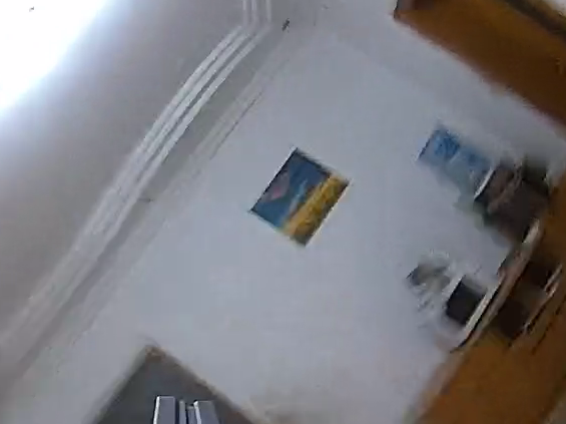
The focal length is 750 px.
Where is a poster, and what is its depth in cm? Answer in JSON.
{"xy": [299, 194], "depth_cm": 424.8}
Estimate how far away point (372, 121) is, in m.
4.250
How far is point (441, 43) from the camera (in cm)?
378.6
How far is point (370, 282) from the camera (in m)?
4.056
